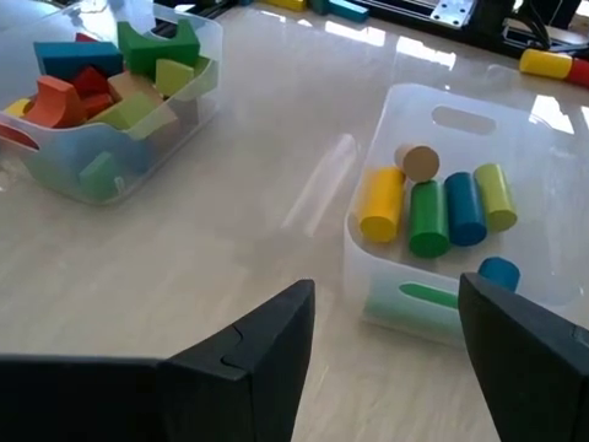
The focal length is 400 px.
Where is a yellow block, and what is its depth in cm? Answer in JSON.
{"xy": [544, 63], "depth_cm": 54.1}
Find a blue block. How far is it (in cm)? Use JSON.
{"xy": [64, 57], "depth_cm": 32.6}
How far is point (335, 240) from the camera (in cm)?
32.3
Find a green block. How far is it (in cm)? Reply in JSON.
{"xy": [142, 48], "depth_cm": 33.1}
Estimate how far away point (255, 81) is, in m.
0.460
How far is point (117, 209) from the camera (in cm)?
31.7
